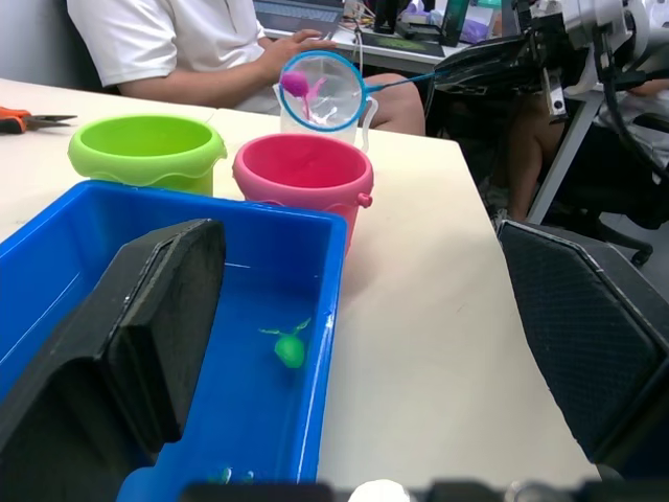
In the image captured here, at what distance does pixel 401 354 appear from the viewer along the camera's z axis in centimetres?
28.8

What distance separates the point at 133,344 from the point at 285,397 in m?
0.188

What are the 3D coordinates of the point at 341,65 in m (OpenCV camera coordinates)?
(0.009, -0.177, 0.386)

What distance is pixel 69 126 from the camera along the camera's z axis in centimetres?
53.8

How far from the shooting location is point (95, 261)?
0.959 ft

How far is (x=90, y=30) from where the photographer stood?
0.708 metres

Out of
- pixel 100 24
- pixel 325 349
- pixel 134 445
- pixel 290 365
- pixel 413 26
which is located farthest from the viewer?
pixel 413 26

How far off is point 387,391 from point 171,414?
21.1 centimetres

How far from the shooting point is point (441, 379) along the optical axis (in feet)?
0.900

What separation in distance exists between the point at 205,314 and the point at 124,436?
27 millimetres

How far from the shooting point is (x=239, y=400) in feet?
0.743

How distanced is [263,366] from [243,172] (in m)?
0.143

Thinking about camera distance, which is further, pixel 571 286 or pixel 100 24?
pixel 100 24

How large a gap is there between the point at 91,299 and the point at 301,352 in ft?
0.630

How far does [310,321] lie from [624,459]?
0.754 ft

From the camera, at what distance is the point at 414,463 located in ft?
0.728

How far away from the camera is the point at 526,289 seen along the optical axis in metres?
0.086

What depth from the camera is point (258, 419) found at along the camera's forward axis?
0.219 metres

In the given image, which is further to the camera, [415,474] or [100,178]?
[100,178]

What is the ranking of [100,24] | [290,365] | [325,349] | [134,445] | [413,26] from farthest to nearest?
[413,26], [100,24], [290,365], [325,349], [134,445]

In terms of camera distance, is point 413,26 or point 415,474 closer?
point 415,474

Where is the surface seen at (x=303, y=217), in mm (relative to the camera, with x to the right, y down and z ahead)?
(-19, -23, 276)

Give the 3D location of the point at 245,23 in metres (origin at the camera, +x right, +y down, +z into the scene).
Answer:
(-0.189, -0.497, 0.877)
